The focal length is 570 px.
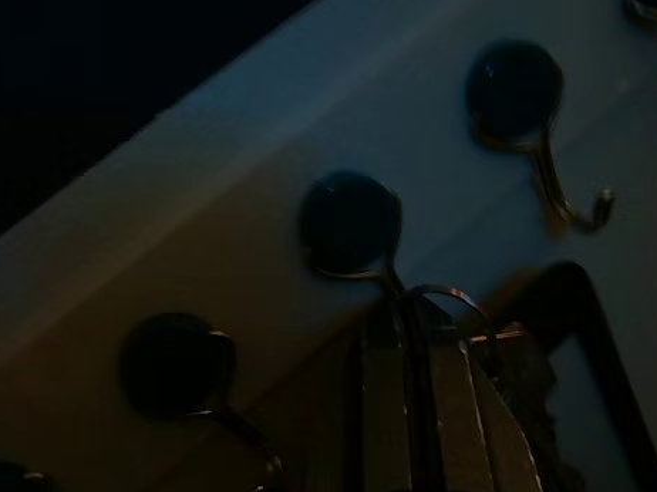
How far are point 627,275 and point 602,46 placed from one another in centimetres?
5.1

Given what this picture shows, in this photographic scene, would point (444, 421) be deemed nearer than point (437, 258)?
Yes

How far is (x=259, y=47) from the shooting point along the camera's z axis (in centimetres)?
10.0

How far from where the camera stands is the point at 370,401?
0.269 feet

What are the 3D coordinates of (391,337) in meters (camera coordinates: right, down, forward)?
(0.011, 0.016, 0.097)

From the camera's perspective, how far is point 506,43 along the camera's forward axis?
4.19 inches

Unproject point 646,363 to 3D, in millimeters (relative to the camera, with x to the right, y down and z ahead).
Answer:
(77, 29, 135)

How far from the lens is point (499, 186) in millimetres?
115

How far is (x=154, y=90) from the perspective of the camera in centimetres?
10.2

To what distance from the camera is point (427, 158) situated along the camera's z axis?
0.108 m

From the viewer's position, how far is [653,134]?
122 mm

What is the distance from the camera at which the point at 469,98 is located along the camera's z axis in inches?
4.24

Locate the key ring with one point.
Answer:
[454,300]

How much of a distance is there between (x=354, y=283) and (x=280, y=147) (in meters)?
0.029

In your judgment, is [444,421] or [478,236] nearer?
[444,421]

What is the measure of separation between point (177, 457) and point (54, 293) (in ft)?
0.123
